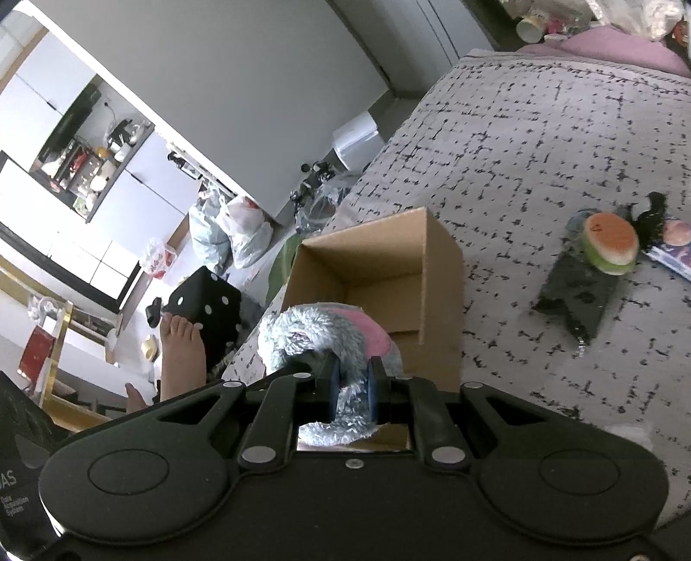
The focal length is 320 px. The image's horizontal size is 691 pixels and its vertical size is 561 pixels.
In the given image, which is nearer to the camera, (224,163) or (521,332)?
(521,332)

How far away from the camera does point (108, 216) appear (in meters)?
1.787

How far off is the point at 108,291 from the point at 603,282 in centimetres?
325.1

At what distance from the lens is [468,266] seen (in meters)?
0.317

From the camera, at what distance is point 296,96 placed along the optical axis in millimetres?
1193

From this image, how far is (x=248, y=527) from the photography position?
0.122ft

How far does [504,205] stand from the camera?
1.051 ft

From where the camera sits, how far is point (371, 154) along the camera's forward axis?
121.1cm

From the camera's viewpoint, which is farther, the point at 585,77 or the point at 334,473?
the point at 585,77

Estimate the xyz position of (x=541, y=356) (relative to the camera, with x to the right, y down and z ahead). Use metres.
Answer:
(0.153, 0.059, 0.228)

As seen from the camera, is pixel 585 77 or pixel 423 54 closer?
pixel 585 77

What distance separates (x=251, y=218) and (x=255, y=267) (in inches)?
8.73

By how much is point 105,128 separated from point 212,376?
2.236 metres

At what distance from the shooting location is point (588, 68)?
30.5 centimetres

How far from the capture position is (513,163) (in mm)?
337

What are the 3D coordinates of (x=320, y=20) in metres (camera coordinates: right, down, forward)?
(-0.154, -1.174, 1.071)

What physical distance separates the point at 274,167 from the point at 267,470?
1.377 metres

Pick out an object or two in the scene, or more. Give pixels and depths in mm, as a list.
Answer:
- watermelon plush [611, 244]: 186 mm
